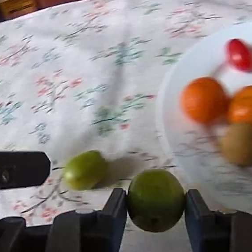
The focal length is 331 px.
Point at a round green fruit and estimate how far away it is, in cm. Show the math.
Pixel: (156, 206)
Opposite edges: (156, 169), (156, 232)
Apparent size = 232 - 169 = 63 px
True size ≈ 2.7 cm
Distance = focal length · true size / apparent size = 331 · 2.7 / 63 = 14.2 cm
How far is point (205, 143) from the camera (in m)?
0.215
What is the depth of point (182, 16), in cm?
33.4
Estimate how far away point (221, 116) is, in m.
0.217
